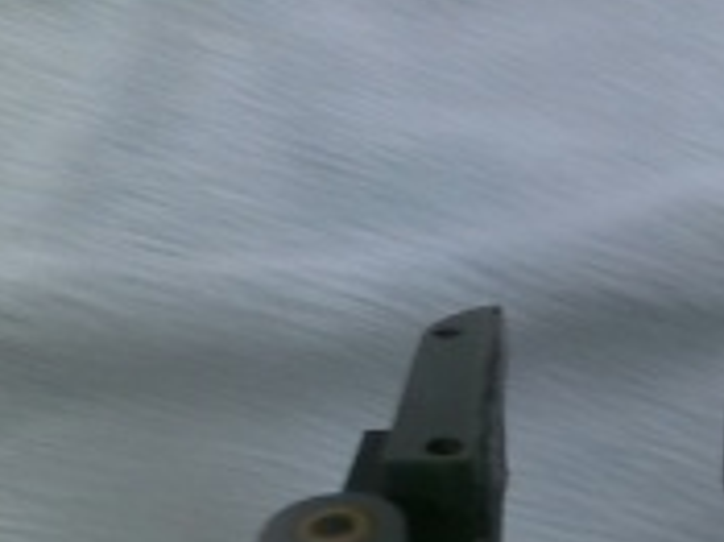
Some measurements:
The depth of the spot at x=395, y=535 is 3 inches.
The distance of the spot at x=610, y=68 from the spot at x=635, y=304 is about 3 inches.
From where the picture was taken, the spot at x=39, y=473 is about 8 inches away.
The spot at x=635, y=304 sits 7 inches from the camera.
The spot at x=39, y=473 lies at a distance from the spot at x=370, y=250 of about 3 inches.
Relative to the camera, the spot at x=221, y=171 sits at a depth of 9 inches.
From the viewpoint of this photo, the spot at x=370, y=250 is 8 inches away.
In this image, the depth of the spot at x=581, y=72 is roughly 9 inches.
